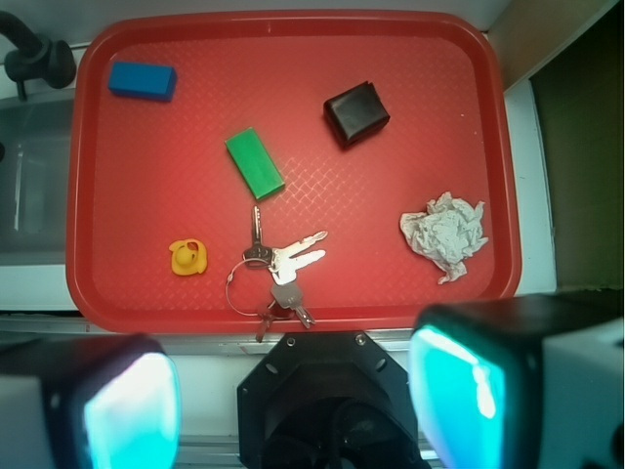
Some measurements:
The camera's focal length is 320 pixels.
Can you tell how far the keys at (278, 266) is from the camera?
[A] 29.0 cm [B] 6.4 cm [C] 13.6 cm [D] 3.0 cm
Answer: A
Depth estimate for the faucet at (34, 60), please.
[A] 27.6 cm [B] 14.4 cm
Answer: A
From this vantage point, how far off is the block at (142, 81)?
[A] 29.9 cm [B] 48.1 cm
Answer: A
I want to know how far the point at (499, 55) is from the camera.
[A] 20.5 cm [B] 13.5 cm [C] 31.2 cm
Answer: C
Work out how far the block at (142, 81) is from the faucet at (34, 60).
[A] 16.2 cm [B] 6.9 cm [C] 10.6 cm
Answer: C
